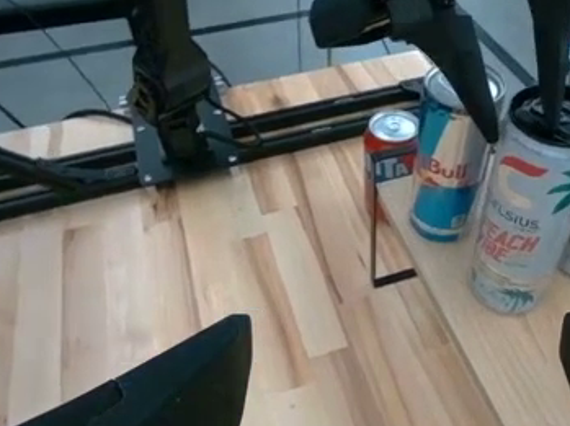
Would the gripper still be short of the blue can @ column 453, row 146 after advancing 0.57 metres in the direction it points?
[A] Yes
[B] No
[B] No

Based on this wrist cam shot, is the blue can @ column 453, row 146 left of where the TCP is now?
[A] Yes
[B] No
[B] No

